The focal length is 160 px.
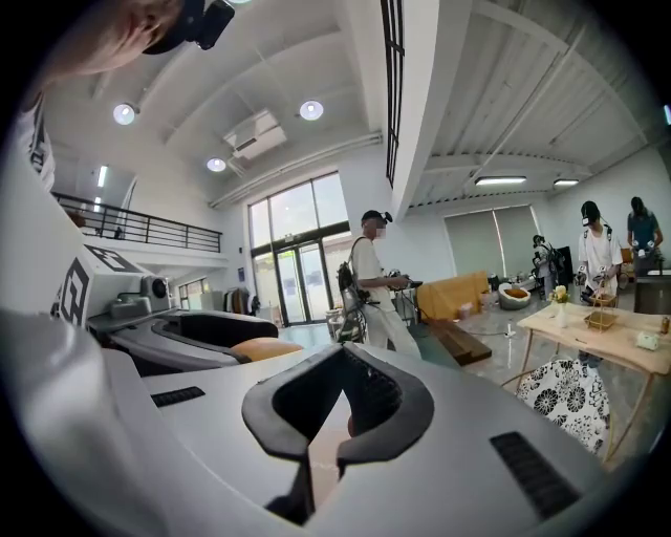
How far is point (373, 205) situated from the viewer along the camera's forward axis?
3626mm

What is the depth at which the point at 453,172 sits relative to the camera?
77.85 inches

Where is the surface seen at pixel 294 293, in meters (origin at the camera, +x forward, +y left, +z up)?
(4.319, 1.318, -0.741)

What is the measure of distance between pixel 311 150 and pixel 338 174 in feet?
3.195

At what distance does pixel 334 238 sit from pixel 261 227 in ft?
7.959

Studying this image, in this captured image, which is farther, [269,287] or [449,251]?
[269,287]

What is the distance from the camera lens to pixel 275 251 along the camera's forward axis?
444.5 cm

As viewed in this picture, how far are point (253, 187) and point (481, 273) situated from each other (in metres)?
6.610

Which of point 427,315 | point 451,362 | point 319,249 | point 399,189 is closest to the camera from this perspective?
point 451,362

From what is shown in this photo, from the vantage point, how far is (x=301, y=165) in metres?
3.822

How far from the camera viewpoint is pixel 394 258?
3533 millimetres

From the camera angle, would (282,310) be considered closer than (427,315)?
No

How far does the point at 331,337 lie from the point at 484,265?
13.013ft

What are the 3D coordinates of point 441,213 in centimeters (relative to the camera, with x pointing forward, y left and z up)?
(329.5, -239.5, 127.0)

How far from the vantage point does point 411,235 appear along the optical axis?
345.6 centimetres

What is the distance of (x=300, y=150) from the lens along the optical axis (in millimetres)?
3711

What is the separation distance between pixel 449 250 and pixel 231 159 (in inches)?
244.74

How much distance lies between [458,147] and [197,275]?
8095 millimetres

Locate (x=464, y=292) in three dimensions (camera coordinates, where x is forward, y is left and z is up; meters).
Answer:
(3.034, -2.804, -0.572)

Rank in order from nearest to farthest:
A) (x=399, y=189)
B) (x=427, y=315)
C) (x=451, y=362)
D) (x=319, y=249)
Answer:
(x=451, y=362) → (x=399, y=189) → (x=427, y=315) → (x=319, y=249)

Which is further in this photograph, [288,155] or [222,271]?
[222,271]

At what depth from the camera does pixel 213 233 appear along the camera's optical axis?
4372 millimetres

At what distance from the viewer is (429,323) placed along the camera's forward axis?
2835 millimetres
